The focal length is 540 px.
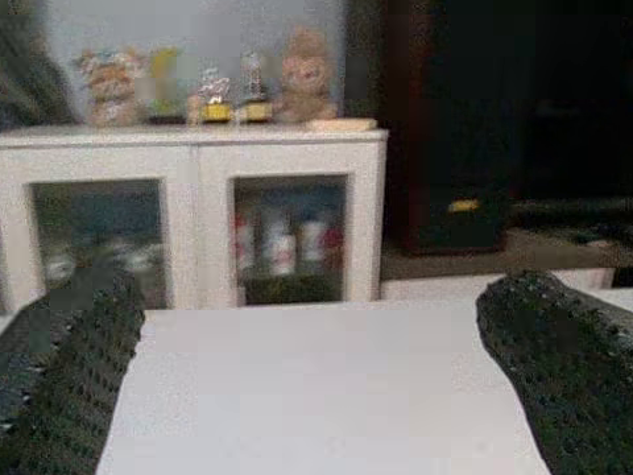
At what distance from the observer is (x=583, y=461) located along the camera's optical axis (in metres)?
0.082

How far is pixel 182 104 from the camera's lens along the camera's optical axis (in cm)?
119.5

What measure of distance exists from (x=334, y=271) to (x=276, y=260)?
0.124m

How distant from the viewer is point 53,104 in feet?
3.829

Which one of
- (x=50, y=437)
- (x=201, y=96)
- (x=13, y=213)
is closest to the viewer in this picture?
(x=50, y=437)

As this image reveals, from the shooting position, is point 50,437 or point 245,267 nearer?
point 50,437

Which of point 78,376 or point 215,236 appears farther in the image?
point 215,236

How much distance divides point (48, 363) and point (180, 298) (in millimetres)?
996

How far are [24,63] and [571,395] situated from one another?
51.10 inches

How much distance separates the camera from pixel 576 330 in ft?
0.271

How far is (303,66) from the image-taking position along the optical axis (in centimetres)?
122.2

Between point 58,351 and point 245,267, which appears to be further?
point 245,267

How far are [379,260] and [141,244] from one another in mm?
484

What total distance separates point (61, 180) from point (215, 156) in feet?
0.914

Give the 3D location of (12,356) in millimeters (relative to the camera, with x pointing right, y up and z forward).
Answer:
(-39, -15, 66)

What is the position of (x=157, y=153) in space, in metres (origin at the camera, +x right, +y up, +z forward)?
(-0.288, 0.152, 0.948)

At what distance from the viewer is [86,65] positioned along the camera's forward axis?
109.0cm

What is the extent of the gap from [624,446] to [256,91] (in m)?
1.231

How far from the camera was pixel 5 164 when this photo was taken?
35.22 inches

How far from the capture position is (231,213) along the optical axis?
1012 mm

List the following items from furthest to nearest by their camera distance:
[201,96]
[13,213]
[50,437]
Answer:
[201,96] → [13,213] → [50,437]

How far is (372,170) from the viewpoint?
1041 mm

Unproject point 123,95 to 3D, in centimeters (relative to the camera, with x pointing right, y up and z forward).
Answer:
(-41.8, 30.6, 112.7)
